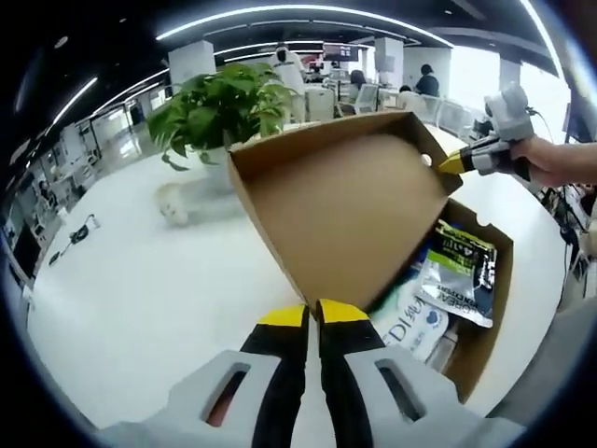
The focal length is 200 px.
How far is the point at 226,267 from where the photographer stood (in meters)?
0.300

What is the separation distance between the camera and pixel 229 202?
438 mm

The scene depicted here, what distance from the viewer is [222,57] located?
4247 millimetres

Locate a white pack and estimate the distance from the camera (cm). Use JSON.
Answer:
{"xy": [410, 322], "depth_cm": 16.1}

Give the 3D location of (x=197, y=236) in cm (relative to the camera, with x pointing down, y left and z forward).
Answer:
(4.1, 22.1, 35.5)

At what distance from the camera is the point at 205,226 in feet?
1.237

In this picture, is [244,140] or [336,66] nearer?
[244,140]

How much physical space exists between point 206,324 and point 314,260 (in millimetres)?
196

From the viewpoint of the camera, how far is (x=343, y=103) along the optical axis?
2.706 m

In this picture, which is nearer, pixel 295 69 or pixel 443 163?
pixel 443 163

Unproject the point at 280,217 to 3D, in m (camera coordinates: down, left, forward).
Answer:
(0.001, 0.023, 0.166)

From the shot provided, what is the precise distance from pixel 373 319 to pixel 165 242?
40.9 cm

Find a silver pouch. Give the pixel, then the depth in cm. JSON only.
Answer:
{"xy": [457, 271], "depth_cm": 19.3}

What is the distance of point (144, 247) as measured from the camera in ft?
1.074

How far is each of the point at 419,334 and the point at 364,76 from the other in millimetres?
3402

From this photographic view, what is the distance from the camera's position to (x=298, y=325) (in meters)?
0.085

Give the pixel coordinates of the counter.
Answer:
(140, 289)

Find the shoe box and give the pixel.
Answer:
[504,280]

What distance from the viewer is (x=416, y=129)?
10.95 inches

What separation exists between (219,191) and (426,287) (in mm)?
481
